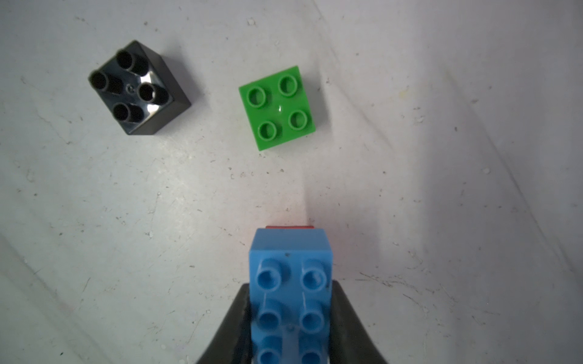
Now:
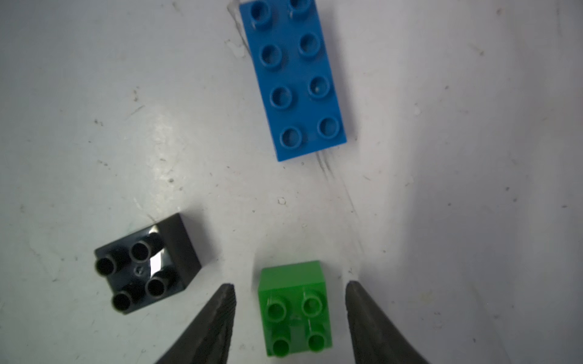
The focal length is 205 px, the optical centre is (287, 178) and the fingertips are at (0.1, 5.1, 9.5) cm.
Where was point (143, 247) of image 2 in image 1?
[127, 55]
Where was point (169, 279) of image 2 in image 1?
[160, 91]
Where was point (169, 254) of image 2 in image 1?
[157, 75]
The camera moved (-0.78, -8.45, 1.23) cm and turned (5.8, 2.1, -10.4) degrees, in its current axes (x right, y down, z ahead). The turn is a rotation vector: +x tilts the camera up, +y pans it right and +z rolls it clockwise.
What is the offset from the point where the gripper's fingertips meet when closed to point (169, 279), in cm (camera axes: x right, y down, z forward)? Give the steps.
Match in image 1: (160, 91)
Lens distortion: small
With the camera's turn undone = (160, 91) rotated by (-5.8, -2.1, 10.4) degrees = (171, 92)
Shift in y = 92 - 279 = -187 px
Pixels from centre = 92 - 178 = -86 px
Depth = (focal length * move down - pixels from centre * move ahead) / shift = (205 * (-8.45) - (-86) * 1.23) / (-187) = (-1732.25 - (-105.78)) / (-187) = -1626.47 / (-187) = 8.7 cm
Right of the camera ≈ -5.0 cm
Down from the camera ≈ 4.0 cm
From the fingertips = (right, down, depth) - fingertips = (-5.0, 4.0, 8.7) - (0.1, 5.1, 9.5) = (-5.1, -1.1, -0.8) cm
Would the fingertips close on that exact spot? no
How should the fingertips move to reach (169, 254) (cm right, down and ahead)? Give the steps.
Match in image 1: (157, 75)
Lens distortion: small
With the camera's turn undone = (157, 75) rotated by (-5.8, -2.1, 10.4) degrees = (172, 76)
Shift in y = 76 - 254 = -178 px
Pixels from centre = 76 - 178 = -102 px
Depth = (focal length * move down - pixels from centre * move ahead) / shift = (205 * (-8.45) - (-102) * 1.23) / (-178) = (-1732.25 - (-125.46)) / (-178) = -1606.79 / (-178) = 9.0 cm
Right of the camera ≈ -5.2 cm
Down from the camera ≈ 3.1 cm
From the fingertips = (right, down, depth) - fingertips = (-5.2, 3.1, 9.0) - (0.1, 5.1, 9.5) = (-5.3, -2.0, -0.5) cm
Would the fingertips close on that exact spot? no
